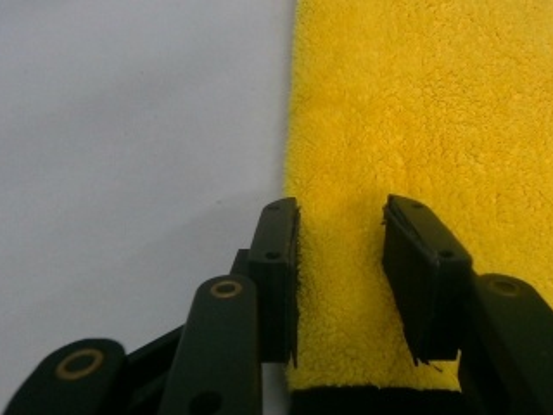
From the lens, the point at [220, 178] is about 0.126m away.
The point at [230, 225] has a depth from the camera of 0.120m.
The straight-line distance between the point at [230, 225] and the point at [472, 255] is 0.072m.
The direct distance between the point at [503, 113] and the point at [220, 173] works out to 0.098m.
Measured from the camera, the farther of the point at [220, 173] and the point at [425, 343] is the point at [220, 173].
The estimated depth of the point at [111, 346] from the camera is 0.060m.
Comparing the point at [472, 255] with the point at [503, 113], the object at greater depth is the point at [503, 113].
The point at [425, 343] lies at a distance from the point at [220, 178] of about 0.081m.
